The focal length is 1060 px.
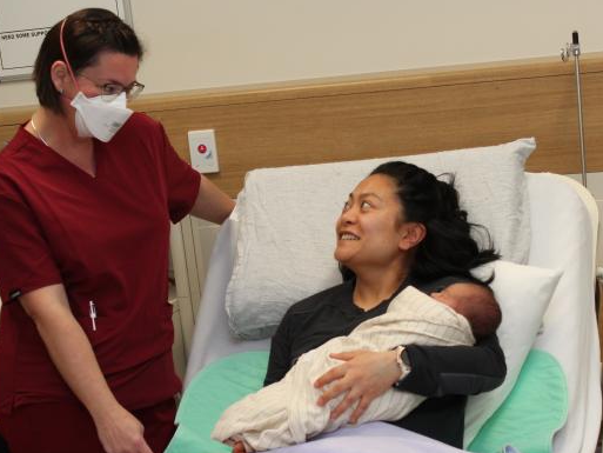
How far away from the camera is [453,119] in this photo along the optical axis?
2.73 metres

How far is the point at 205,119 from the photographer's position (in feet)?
9.33

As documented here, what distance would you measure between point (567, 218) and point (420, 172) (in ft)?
1.09

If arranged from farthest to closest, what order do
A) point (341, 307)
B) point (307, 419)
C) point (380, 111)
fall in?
point (380, 111) > point (341, 307) > point (307, 419)

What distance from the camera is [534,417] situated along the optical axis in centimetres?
197

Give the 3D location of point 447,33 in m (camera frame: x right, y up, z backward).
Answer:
(0.39, 0.52, -2.84)

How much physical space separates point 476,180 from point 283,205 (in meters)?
0.43

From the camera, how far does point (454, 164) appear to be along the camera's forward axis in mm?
2313

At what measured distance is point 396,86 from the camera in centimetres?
272

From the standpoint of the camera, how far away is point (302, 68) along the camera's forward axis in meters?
2.94

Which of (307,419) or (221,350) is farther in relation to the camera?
(221,350)

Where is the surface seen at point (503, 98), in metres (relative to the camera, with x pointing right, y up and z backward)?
(0.51, 0.33, -2.69)

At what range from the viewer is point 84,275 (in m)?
2.09

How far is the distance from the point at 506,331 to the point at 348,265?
347 mm

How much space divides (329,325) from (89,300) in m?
0.49

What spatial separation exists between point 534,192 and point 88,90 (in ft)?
3.25

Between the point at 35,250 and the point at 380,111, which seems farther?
the point at 380,111

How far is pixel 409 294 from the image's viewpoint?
6.57 ft

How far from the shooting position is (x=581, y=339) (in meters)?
2.10

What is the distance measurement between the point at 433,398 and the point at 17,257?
0.82 meters

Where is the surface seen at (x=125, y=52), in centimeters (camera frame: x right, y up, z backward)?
(-33, 33, -201)

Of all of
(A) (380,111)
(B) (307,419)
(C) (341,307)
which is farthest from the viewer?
(A) (380,111)

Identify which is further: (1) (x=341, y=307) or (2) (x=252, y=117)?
(2) (x=252, y=117)
